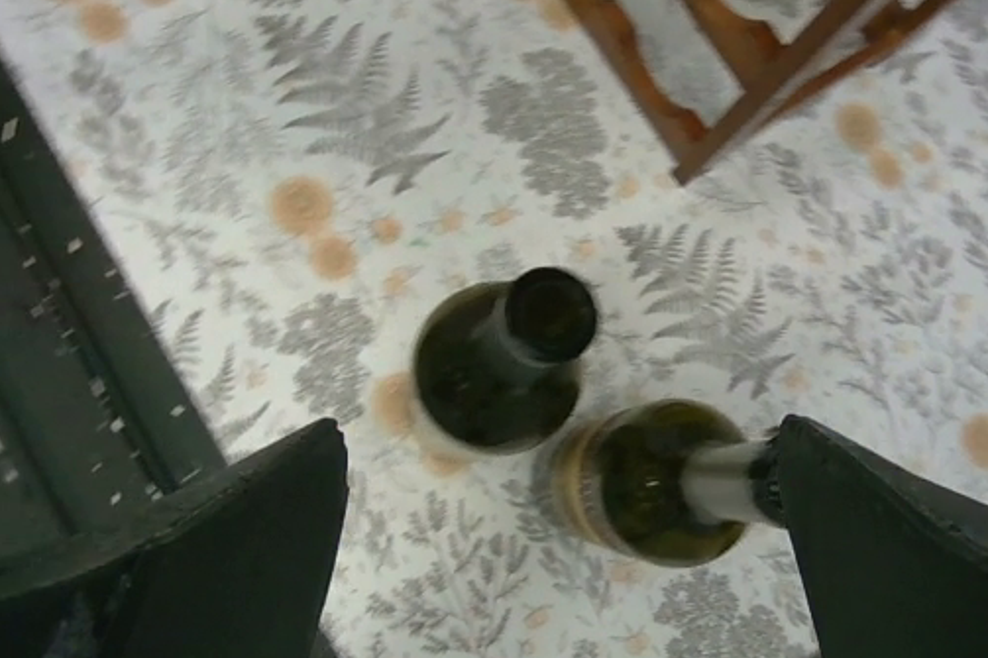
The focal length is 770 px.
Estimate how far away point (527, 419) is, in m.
0.309
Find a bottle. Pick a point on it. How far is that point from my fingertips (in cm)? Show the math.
Where the fingertips would meet: at (558, 438), depth: about 14.9 cm
Bottle: at (662, 482), depth: about 31.6 cm
Forward = object depth - fingertip depth = 31.6 - 14.9 = 16.7 cm
Right of the fingertips: about 4.1 cm
Down from the fingertips: about 4.0 cm
Distance = sqrt(forward^2 + right^2 + down^2) = sqrt(16.7^2 + 4.1^2 + 4.0^2) = 17.7 cm
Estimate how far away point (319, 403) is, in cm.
48.7
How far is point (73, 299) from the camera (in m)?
0.475
